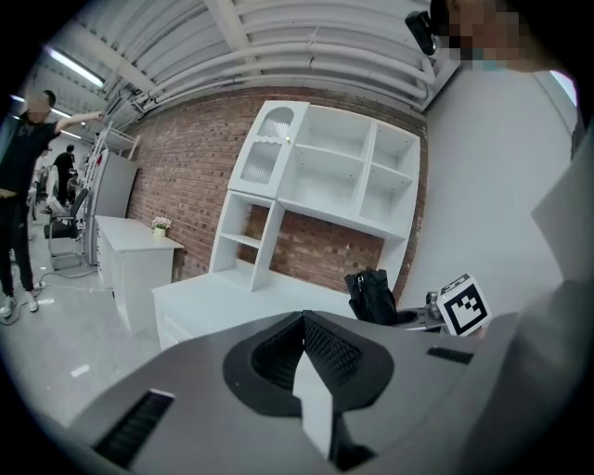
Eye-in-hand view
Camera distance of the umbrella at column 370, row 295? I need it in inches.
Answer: 8.1
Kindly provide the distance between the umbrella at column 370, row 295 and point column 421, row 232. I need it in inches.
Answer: 40.5
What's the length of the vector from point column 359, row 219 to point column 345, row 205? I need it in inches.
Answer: 10.2
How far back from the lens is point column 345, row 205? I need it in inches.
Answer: 33.8
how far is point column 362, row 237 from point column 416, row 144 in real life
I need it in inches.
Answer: 27.3
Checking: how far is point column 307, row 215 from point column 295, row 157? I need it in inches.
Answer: 14.5
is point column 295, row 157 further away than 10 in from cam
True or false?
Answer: True
